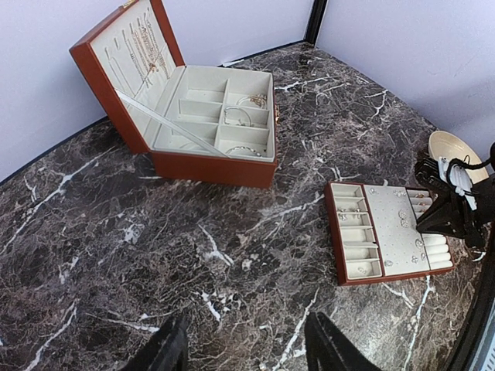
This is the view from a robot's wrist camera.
Shift needed to aim at the wooden box @ <222, 127>, excluding any forward motion?
(1) left 1.3 inches, up 0.2 inches
(2) right 1.3 inches, up 0.2 inches
(1)
how far ahead of the gripper tips is the wooden box @ <222, 127> along its axis
(1) 38.8 inches
(2) 23.2 inches
(3) 8.3 inches
(4) 13.9 inches
(4)
